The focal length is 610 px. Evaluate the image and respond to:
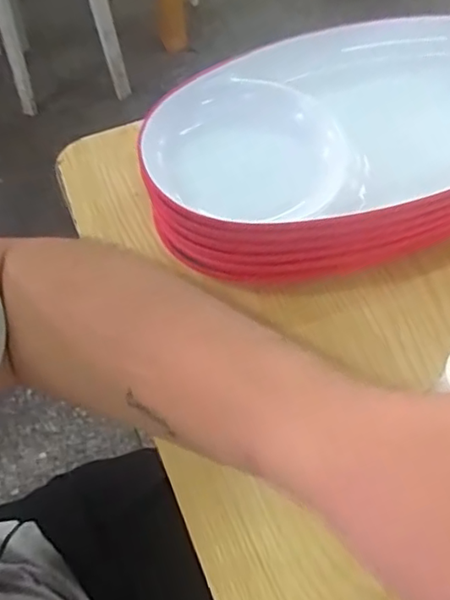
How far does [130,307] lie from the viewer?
0.259 meters

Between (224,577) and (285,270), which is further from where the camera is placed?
(285,270)

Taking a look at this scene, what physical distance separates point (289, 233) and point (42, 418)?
0.921 metres

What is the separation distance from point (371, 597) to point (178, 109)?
1.068ft

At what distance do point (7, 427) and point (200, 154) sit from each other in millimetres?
894

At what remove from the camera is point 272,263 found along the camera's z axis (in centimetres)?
39.8

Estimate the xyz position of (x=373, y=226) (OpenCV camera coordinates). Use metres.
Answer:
(0.095, -0.048, 0.382)

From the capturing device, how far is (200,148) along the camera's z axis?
0.436 metres

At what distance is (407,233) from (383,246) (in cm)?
1.8

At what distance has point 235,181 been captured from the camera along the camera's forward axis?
0.455 meters

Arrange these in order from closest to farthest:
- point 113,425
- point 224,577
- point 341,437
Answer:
point 341,437 → point 224,577 → point 113,425

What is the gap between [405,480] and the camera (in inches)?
6.17

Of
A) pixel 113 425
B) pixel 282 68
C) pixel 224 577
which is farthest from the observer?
pixel 113 425

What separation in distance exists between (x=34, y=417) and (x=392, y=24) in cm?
96.3

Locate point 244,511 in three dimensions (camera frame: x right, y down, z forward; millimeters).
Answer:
(12, 124, 364)

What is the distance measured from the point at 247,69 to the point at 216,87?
0.030m

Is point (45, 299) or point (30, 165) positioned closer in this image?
point (45, 299)

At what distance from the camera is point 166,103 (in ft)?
1.348

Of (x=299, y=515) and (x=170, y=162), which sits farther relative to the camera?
(x=170, y=162)

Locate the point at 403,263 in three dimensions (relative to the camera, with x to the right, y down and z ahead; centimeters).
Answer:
(13.3, -2.8, 44.7)

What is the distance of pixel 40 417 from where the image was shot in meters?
1.169

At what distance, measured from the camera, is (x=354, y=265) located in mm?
415

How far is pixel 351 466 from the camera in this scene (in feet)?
0.555
